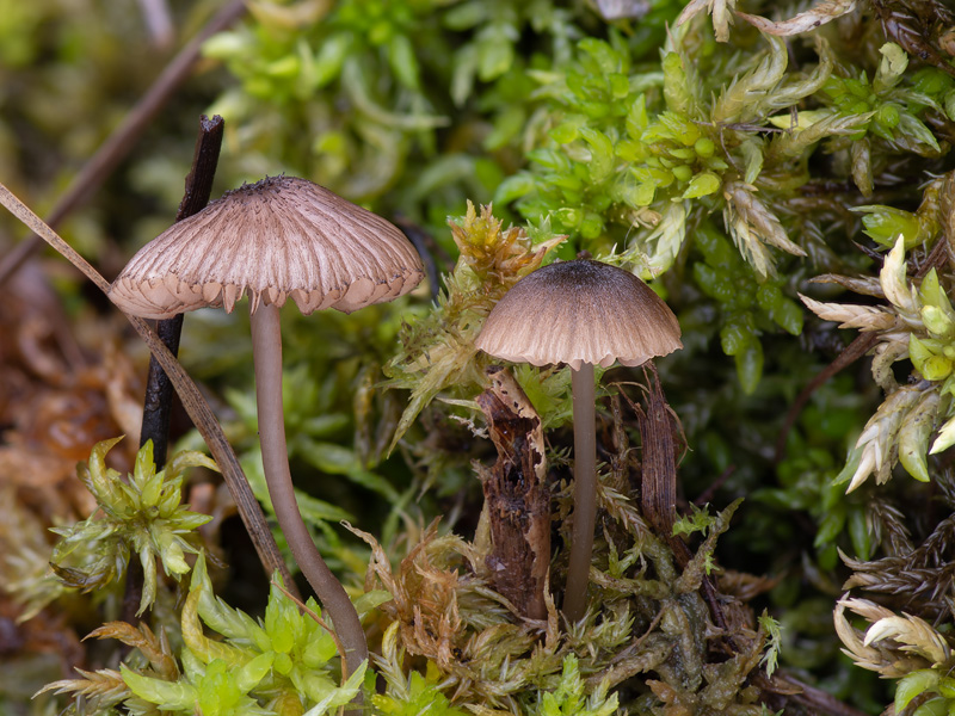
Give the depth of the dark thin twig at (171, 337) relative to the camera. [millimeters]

112

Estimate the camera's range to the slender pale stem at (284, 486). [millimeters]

106

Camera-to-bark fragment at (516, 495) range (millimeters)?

105

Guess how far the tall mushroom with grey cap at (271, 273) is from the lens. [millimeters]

94

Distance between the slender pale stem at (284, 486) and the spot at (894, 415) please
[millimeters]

58

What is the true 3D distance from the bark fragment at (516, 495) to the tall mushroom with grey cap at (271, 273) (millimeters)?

31

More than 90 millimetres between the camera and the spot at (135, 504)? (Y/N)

Y

